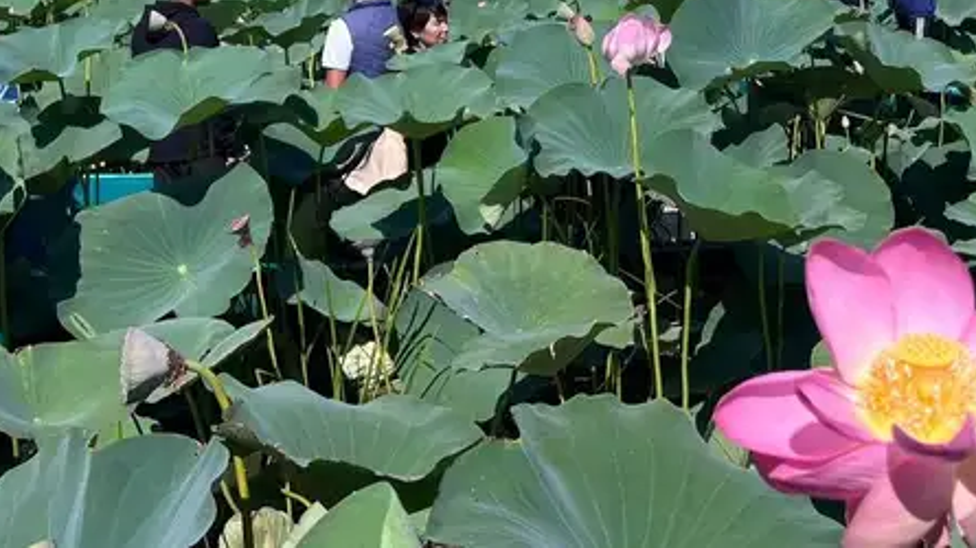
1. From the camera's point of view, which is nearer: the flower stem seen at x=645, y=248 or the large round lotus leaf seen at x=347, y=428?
The large round lotus leaf
